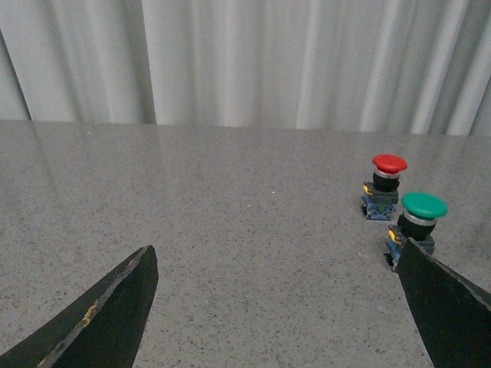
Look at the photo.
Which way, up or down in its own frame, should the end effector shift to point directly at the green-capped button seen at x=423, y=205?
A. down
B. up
A
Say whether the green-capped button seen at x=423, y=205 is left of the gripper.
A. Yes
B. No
B
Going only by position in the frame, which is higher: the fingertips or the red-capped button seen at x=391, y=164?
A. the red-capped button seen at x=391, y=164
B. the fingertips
A
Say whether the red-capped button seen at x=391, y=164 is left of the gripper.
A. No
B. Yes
A
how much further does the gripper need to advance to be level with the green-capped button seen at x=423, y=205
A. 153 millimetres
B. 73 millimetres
A
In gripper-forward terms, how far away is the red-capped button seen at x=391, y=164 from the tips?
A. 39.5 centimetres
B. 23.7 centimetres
B
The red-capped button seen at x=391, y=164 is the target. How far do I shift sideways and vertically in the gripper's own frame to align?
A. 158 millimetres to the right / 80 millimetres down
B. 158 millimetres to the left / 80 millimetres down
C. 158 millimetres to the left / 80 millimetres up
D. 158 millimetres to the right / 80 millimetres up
A
